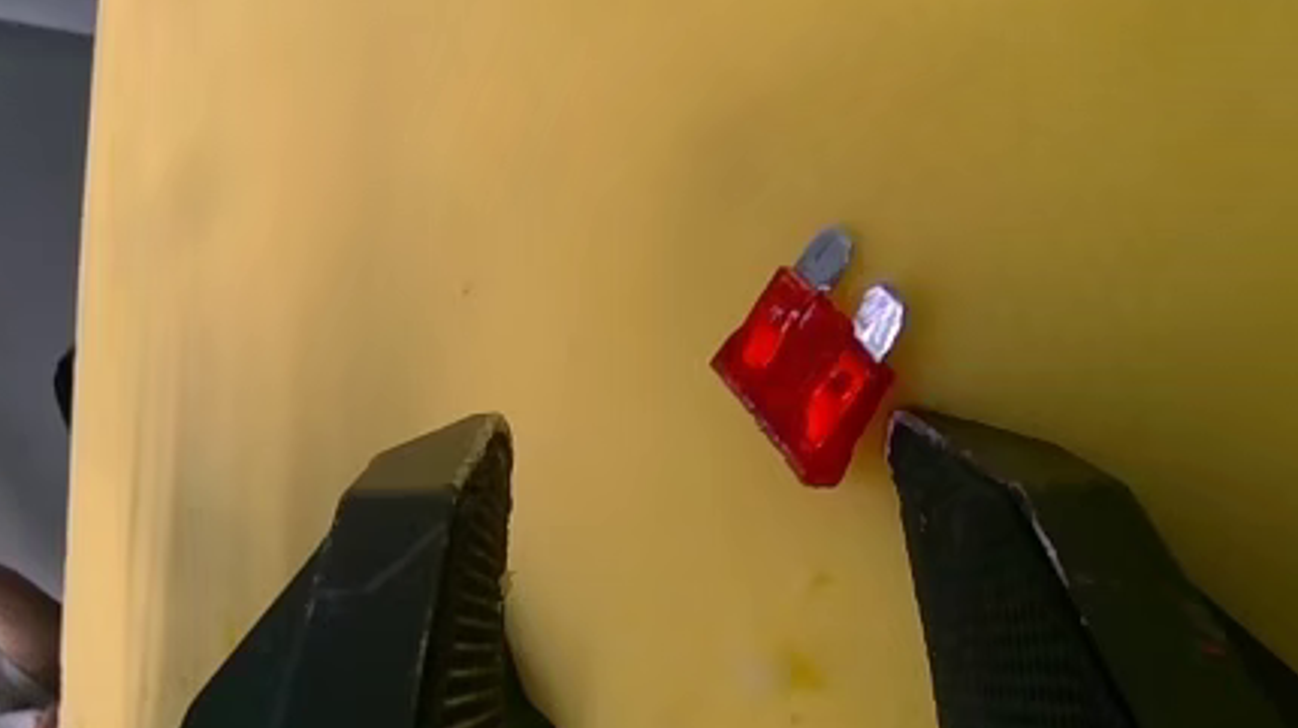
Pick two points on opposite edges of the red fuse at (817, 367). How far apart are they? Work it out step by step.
Real size ≈ 1.7 cm
Opposite edges: (755, 417), (899, 302)
Size in pixels = √((899 - 755)² + (417 - 302)²) = 184 px
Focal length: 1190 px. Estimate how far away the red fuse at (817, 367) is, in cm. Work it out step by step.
Distance = focal length · real size / size in pixels = 1190 · 1.7 / 184 = 11.0 cm
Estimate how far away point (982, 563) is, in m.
0.08
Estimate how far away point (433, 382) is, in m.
0.20
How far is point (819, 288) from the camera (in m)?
0.11
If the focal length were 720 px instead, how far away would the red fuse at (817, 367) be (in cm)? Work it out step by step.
Distance = focal length · real size / size in pixels = 720 · 1.7 / 184 = 6.7 cm
